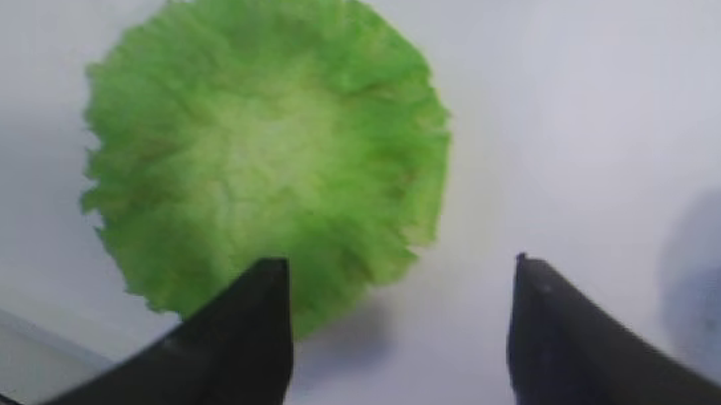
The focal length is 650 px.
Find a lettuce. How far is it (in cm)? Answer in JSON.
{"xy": [267, 148], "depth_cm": 20.8}
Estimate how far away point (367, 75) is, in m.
0.205
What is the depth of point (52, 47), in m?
0.229
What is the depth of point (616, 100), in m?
0.221
